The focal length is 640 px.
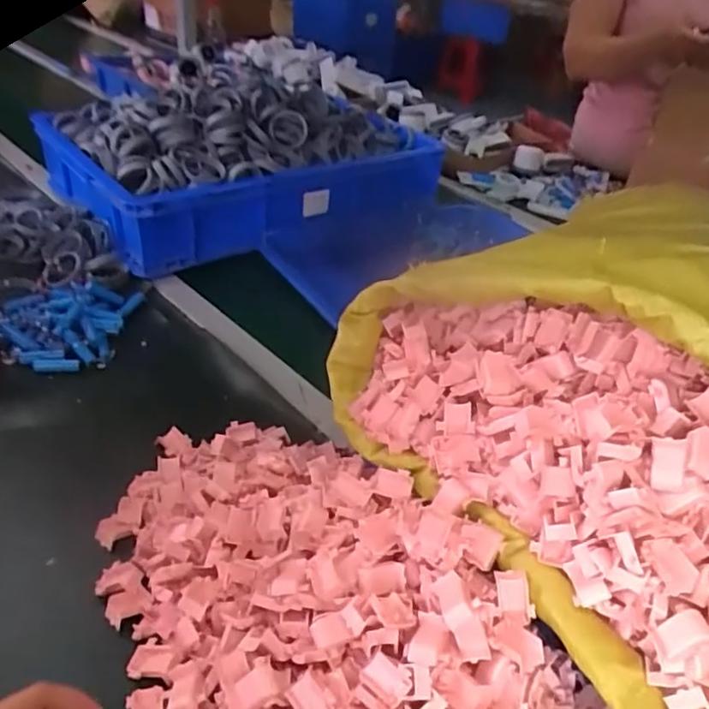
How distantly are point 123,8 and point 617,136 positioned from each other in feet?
5.811

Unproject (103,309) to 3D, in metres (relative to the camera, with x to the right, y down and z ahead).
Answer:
(-0.325, -0.058, 0.822)

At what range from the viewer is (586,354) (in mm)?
478

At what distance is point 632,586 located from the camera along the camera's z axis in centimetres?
38.9

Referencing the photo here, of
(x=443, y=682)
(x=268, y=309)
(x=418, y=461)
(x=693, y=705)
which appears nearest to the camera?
(x=693, y=705)

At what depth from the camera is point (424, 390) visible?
53.0cm

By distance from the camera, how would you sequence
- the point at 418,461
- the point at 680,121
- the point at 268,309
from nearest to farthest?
the point at 418,461, the point at 268,309, the point at 680,121

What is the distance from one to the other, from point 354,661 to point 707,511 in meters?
0.249

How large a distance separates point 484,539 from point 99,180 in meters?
0.740

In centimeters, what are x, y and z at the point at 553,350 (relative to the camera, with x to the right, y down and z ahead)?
(15.4, -0.3, 49.4)

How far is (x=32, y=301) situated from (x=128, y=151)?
0.283 meters

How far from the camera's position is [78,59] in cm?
176.0

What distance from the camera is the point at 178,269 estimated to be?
3.000 feet

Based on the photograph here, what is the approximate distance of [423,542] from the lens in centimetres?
44.3

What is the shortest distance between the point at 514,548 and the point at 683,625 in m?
0.114

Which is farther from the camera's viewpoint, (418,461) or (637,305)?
(418,461)

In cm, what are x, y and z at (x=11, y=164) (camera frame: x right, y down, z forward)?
(-64.9, -35.9, 120.4)

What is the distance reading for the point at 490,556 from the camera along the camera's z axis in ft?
1.473

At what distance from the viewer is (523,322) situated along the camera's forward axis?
502 mm

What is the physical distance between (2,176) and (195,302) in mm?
524

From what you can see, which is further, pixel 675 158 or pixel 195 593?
pixel 675 158

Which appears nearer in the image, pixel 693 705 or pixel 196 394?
pixel 693 705

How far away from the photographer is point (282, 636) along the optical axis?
45.0 cm
